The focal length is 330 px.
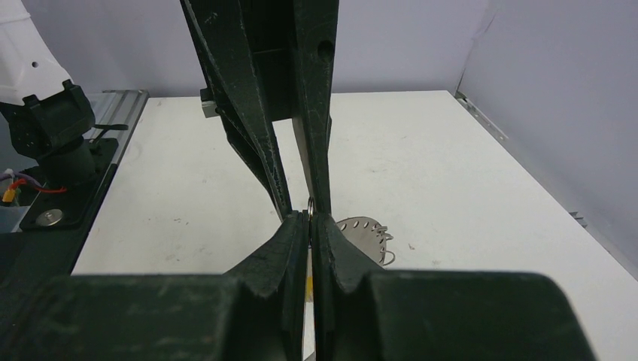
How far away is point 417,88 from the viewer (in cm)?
82.2

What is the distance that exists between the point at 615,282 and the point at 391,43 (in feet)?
1.912

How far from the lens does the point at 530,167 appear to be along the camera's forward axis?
61.5 centimetres

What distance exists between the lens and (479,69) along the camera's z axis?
29.93 inches

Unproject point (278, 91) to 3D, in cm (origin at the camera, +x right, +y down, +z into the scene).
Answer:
(-1.9, -4.4, 16.1)

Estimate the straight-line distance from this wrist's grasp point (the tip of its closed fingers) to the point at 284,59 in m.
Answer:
0.076

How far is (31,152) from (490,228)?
2.061 feet

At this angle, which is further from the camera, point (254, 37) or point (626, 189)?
point (626, 189)

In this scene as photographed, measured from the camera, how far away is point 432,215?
488 mm

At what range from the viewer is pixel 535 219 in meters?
0.496

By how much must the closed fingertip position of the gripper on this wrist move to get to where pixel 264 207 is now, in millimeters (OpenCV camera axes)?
(-73, 21, 327)

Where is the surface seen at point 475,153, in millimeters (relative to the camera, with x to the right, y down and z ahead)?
(303, -50, 618)

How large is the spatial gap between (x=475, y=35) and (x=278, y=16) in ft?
2.519

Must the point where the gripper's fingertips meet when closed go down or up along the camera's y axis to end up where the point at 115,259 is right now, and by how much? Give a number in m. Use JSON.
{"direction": "down", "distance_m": 0.079}

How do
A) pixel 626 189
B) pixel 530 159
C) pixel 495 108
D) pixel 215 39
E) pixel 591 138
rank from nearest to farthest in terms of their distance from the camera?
pixel 215 39 < pixel 626 189 < pixel 591 138 < pixel 530 159 < pixel 495 108

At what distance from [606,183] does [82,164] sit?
786 mm

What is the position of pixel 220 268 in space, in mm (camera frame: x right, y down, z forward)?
(-116, 107, 395)

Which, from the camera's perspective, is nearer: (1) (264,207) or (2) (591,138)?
(1) (264,207)

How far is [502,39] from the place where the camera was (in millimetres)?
679

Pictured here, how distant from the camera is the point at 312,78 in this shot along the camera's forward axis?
142 millimetres

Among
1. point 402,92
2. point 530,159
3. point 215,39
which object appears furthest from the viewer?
point 402,92

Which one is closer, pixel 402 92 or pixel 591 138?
pixel 591 138

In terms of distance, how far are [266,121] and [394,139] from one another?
52.4 centimetres

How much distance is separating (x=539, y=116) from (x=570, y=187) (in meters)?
0.144

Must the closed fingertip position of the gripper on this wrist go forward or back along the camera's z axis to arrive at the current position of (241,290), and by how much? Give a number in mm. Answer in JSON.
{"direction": "back", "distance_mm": 110}

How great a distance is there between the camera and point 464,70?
2.653 ft

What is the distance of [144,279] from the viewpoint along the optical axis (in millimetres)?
34
